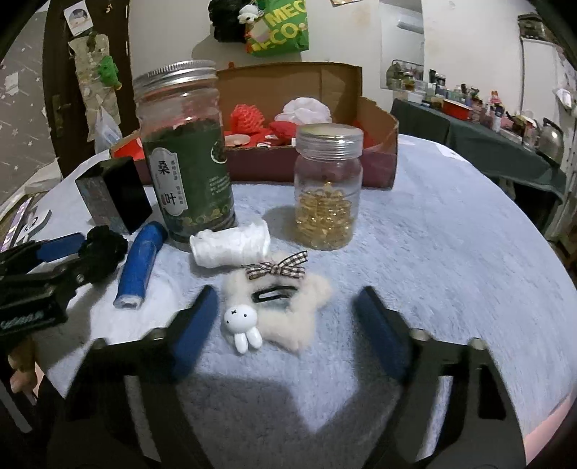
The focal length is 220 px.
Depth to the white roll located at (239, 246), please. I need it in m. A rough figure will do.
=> Roughly 0.13 m from the viewpoint.
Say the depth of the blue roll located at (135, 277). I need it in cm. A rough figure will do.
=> Roughly 12 cm from the viewpoint.
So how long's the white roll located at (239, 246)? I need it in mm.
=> Around 47 mm, longest side.
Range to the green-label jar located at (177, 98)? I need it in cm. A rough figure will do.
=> About 9 cm from the camera.
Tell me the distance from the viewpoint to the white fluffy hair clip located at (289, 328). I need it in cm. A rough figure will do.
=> It's roughly 9 cm from the lens.
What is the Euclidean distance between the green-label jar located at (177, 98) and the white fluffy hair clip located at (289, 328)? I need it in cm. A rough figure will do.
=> I'd say 13 cm.
